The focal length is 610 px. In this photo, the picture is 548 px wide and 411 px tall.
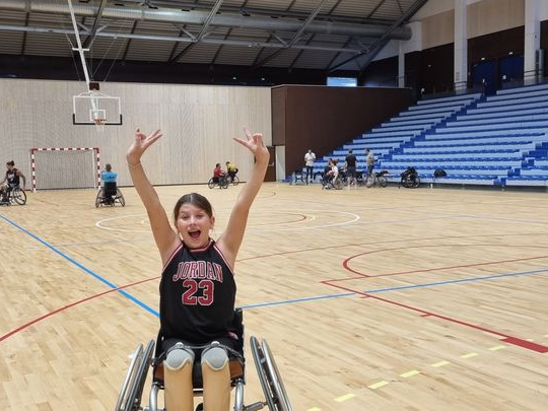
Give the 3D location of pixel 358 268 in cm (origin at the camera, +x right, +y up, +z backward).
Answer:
(87, -65, -633)

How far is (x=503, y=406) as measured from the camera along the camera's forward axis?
2806 mm

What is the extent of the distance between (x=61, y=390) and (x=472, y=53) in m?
24.8

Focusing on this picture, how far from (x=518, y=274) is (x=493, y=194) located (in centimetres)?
1128

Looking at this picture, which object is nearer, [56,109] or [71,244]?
[71,244]

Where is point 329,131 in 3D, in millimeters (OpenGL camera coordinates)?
(2421, 3249, -27006)

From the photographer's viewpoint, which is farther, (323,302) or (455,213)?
(455,213)

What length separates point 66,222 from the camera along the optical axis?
11373 millimetres

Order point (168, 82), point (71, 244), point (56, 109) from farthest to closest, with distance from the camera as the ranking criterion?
point (168, 82) > point (56, 109) > point (71, 244)

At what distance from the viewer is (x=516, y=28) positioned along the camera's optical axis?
23187mm

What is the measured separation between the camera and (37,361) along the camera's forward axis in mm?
3538

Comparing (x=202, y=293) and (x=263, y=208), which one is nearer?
(x=202, y=293)

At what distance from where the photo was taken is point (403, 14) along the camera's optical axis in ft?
87.0

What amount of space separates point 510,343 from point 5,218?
11.1 m

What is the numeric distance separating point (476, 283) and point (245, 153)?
2166cm

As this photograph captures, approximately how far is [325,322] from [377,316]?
1.31 feet

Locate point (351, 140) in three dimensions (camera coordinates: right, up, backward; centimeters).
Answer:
(346, 290, -2752)

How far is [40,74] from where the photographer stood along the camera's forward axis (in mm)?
25298

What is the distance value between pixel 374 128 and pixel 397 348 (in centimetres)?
2447

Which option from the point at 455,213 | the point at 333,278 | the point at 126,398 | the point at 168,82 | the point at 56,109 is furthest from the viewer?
the point at 168,82

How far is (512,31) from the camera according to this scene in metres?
23.3

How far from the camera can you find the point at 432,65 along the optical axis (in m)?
26.8

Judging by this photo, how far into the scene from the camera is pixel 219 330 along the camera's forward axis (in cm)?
231
